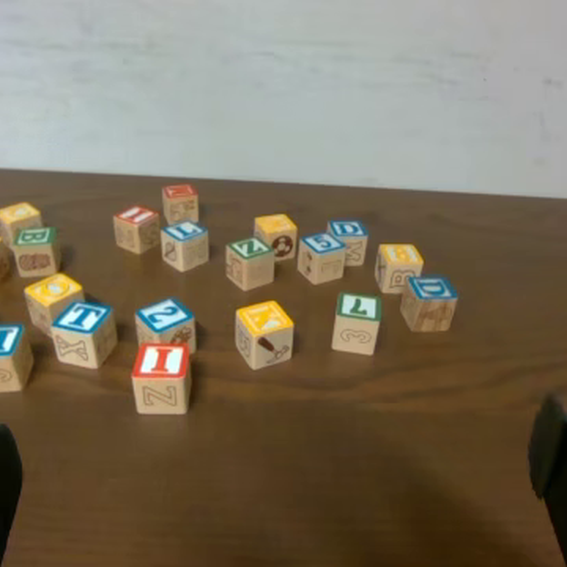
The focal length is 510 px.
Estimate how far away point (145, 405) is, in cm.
30.0
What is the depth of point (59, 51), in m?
0.536
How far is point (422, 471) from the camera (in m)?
0.277
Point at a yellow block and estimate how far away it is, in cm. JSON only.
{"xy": [265, 317], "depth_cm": 33.7}
